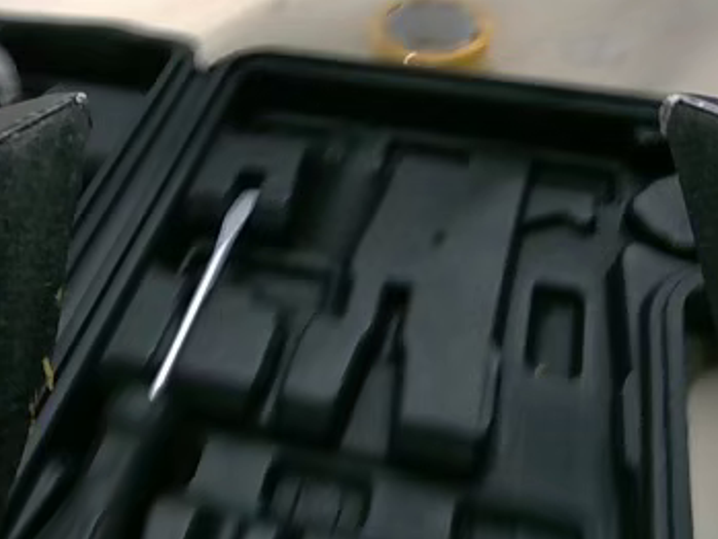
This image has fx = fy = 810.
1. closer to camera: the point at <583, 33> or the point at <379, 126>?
the point at <379, 126>
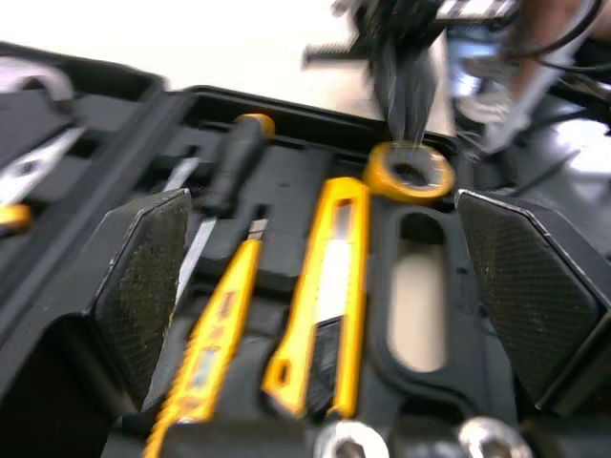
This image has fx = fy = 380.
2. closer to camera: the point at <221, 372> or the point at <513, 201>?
the point at <513, 201>
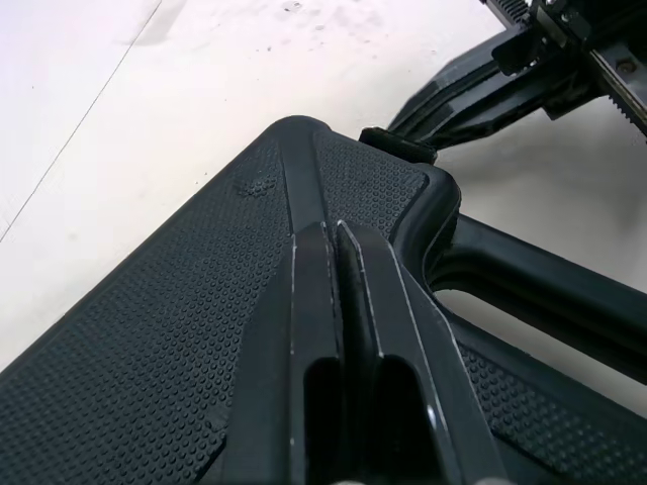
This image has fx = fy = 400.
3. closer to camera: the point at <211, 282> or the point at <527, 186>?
the point at <211, 282>
